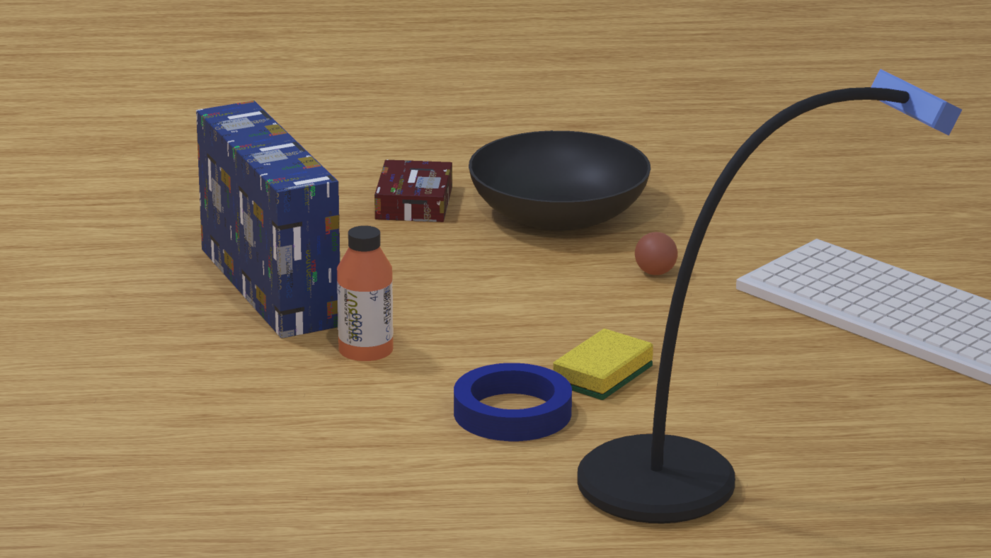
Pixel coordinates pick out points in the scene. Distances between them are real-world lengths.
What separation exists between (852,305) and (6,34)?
1205 mm

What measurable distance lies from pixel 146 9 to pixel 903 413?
4.309 feet

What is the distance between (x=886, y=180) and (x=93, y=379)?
918 millimetres

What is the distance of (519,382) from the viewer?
272.7 cm

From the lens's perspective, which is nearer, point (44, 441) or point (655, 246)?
point (44, 441)

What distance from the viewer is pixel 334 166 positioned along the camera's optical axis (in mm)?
3207

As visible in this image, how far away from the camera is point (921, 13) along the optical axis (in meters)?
3.65

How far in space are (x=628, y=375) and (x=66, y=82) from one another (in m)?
0.97

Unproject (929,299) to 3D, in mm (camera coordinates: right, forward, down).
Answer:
(420, 2880, 20)

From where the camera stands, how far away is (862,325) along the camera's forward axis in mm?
2836

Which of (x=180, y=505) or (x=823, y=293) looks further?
(x=823, y=293)

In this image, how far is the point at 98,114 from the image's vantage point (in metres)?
3.34

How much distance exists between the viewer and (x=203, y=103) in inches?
132.59

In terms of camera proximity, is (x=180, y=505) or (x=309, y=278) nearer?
(x=180, y=505)

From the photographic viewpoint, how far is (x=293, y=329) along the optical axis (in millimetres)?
2833

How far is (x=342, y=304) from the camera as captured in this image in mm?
2776

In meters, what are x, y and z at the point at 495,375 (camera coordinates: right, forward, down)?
(0.000, 2.721, 0.088)
